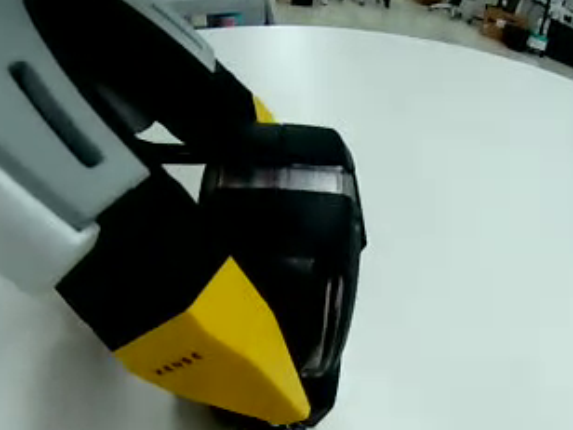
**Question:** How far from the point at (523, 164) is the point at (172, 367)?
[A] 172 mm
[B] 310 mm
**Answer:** [B]

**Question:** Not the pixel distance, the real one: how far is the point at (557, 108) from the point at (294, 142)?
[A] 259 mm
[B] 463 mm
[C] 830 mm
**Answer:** [B]

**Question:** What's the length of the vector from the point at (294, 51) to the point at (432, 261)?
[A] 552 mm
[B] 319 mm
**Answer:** [B]

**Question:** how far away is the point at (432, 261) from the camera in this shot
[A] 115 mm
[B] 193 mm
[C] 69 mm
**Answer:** [B]

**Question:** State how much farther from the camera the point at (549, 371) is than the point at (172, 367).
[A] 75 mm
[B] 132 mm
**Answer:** [A]

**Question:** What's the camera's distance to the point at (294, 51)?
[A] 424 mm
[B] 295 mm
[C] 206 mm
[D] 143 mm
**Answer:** [A]

